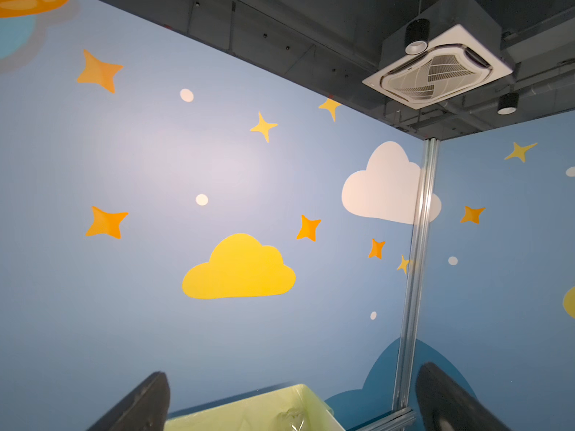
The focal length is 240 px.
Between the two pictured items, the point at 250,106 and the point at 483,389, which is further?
the point at 483,389

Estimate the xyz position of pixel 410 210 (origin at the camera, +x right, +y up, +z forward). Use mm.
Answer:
(388, 10, 770)

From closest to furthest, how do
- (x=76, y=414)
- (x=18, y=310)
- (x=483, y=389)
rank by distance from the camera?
(x=18, y=310) < (x=76, y=414) < (x=483, y=389)

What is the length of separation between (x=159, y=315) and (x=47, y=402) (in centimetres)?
18.7

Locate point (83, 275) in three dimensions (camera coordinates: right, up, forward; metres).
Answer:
(-0.314, -0.087, 0.371)

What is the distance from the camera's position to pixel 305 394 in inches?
18.46

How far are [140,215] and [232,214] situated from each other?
6.10 inches

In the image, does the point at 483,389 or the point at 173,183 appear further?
the point at 483,389

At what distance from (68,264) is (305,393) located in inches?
18.30

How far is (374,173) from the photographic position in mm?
674

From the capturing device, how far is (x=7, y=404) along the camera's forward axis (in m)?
0.34

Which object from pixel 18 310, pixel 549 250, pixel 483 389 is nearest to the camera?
pixel 18 310

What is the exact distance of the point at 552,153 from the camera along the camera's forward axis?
1.822 feet

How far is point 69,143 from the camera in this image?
0.36 metres

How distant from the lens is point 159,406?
0.263ft

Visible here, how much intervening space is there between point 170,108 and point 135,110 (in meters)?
0.05

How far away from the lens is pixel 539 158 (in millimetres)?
572

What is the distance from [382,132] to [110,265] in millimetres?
675

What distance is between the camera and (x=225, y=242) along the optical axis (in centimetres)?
48.0

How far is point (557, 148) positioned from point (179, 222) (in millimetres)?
811

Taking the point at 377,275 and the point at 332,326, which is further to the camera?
the point at 377,275

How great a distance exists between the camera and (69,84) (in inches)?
13.93

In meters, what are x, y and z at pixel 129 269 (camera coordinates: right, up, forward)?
(-0.262, -0.085, 0.402)
